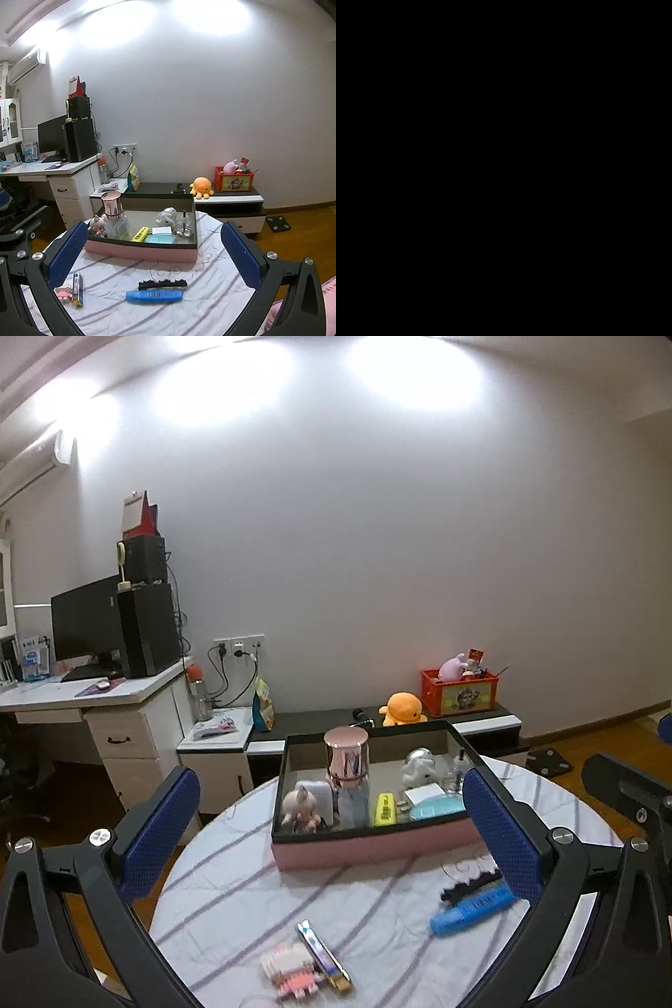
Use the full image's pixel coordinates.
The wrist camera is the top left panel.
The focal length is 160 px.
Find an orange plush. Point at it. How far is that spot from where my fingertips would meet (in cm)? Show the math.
Where the fingertips would meet: pixel (154, 221), depth ≈ 12.9 cm
Orange plush: pixel (202, 191), depth ≈ 118.8 cm
Ahead = object depth - fingertip depth = 118.8 - 12.9 = 105.9 cm
Right of the fingertips ≈ 37.4 cm
Down from the fingertips ≈ 7.3 cm
Total distance = sqrt(ahead^2 + right^2 + down^2) = sqrt(105.9^2 + 37.4^2 + 7.3^2) = 112.5 cm
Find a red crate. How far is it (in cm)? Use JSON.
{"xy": [234, 181], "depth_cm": 119.3}
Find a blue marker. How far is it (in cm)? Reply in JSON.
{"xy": [154, 296], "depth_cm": 22.5}
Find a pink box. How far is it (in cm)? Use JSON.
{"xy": [141, 250], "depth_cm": 31.7}
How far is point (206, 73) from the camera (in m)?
1.12
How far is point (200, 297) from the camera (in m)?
0.22
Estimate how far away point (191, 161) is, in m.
1.42
